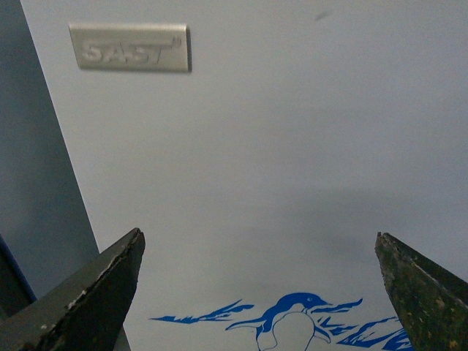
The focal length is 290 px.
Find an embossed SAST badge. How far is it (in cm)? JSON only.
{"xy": [130, 47], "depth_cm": 18.9}
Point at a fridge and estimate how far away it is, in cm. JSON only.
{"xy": [278, 147], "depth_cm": 21.0}
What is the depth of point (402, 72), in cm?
17.9
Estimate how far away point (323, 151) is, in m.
0.206
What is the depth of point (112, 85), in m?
0.203
